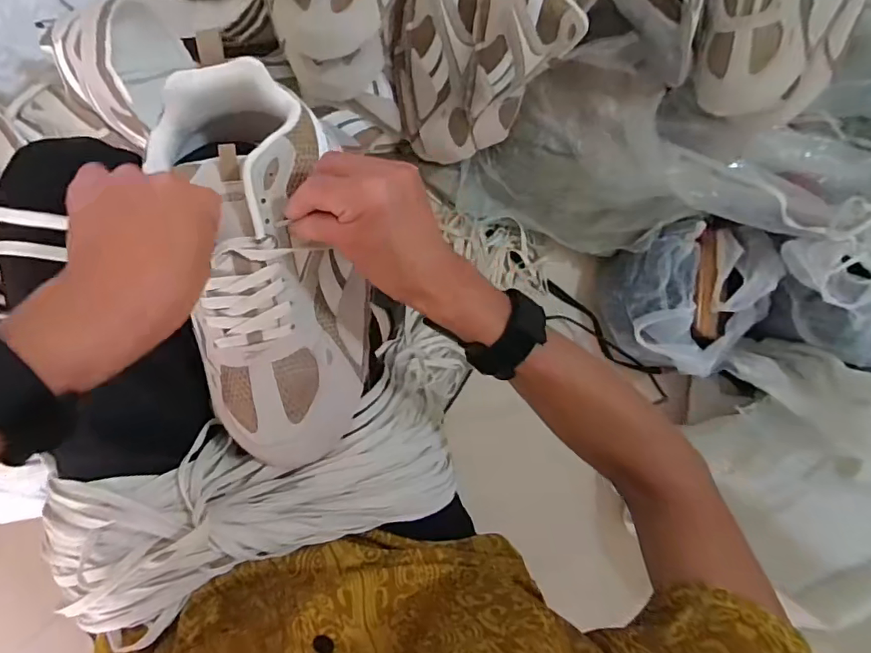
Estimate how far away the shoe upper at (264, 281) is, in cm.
37.0
